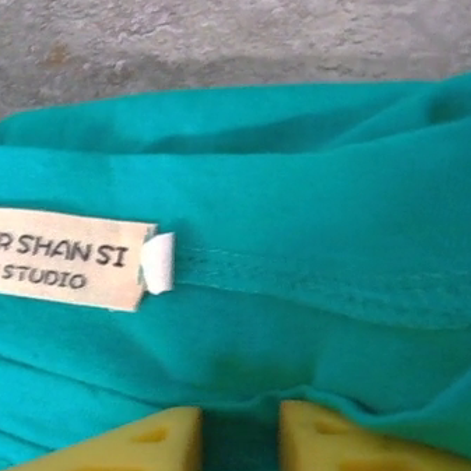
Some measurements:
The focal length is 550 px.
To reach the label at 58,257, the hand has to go left.
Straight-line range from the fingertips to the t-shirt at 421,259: 4.3 centimeters.
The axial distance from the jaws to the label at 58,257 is 1.6 centimeters.
